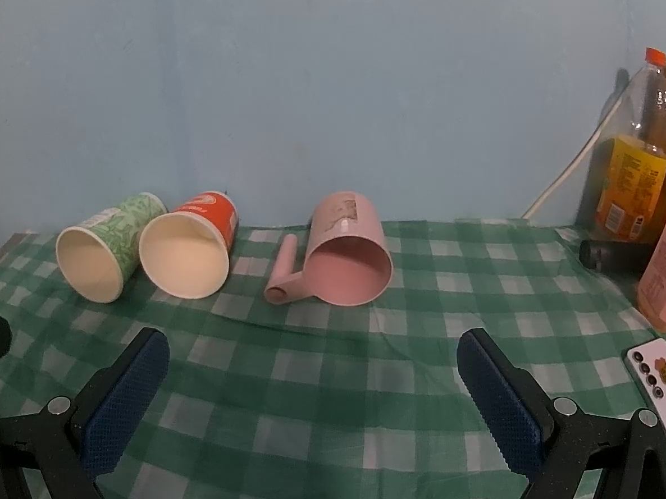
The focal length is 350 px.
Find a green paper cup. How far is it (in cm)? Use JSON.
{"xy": [99, 237], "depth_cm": 27.0}
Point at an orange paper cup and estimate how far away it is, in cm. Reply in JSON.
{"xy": [186, 245], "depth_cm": 36.1}
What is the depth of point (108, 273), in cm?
31.0
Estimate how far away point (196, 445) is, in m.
0.188
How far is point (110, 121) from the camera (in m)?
0.352
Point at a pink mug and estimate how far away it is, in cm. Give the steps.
Pixel: (349, 268)
Endpoints: (327, 302), (331, 194)
Size in pixels = sqrt((331 - 327)^2 + (302 - 194)^2) = 108 px
Physical size ≈ 10.3 cm
Depth = focal length * physical size / size in pixels = 350 * 10.3 / 108 = 33.4 cm
